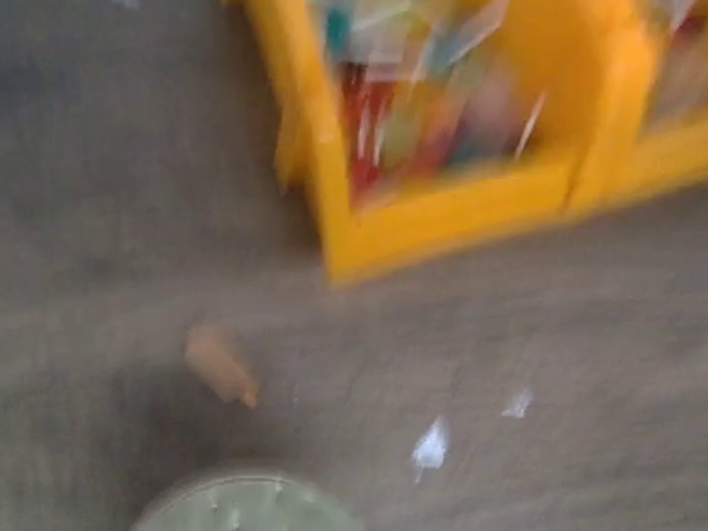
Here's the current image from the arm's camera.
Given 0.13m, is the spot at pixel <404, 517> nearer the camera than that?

no

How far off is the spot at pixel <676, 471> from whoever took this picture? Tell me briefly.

About 0.313m from the camera.

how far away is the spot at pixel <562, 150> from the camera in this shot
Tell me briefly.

That's 0.294m.

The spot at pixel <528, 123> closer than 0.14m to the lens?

no

